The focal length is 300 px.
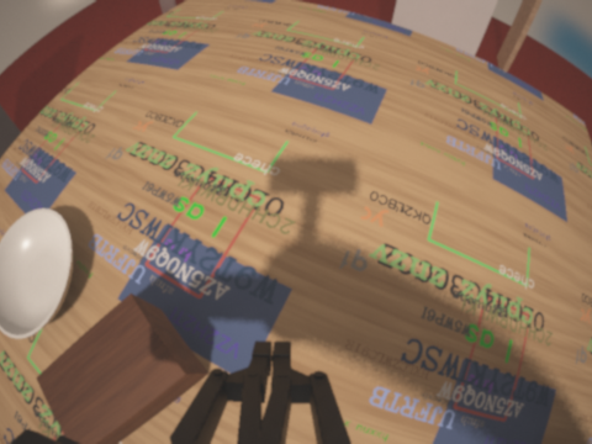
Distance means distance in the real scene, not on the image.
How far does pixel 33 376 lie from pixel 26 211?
7.24 inches

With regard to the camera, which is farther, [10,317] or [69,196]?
[69,196]

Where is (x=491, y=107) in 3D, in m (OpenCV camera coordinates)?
(0.271, -0.158, 0.327)

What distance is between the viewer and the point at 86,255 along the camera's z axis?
0.22 meters

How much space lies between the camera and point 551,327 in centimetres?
19.1

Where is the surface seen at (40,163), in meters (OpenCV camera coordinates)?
(-0.324, -0.074, 0.271)

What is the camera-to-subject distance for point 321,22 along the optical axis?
41.3 cm

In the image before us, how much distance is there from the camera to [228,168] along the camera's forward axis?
0.26 meters

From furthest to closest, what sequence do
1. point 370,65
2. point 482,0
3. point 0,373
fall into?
point 482,0, point 370,65, point 0,373

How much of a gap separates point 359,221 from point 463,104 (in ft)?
0.79

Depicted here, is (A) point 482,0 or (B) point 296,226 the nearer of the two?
(B) point 296,226

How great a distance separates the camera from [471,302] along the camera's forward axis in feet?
0.68

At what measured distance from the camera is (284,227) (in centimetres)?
23.6

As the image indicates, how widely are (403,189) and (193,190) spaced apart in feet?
0.62

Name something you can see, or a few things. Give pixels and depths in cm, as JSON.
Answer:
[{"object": "block", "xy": [120, 374], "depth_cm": 13.4}, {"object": "bowl", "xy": [30, 273], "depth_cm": 20.2}]

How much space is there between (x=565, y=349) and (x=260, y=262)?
0.30 metres

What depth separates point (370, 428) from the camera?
6.48 inches

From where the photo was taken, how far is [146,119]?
29.7cm
